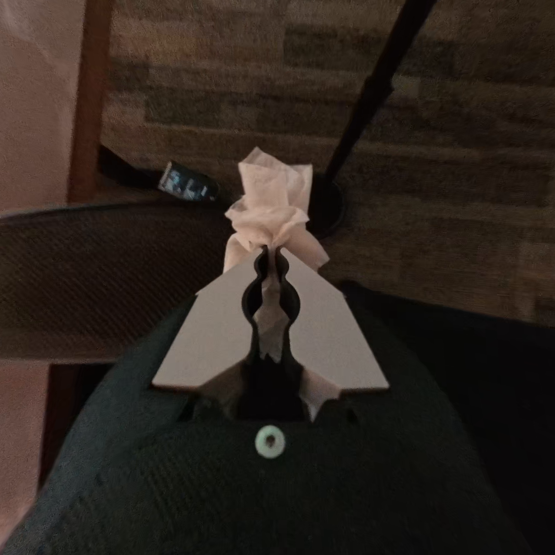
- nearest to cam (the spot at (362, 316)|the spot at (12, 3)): The spot at (362, 316)
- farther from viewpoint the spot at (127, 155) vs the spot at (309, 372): The spot at (127, 155)
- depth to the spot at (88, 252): 15.1 centimetres
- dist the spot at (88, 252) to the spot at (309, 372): 15.7 centimetres
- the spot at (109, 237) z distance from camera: 15.1 centimetres
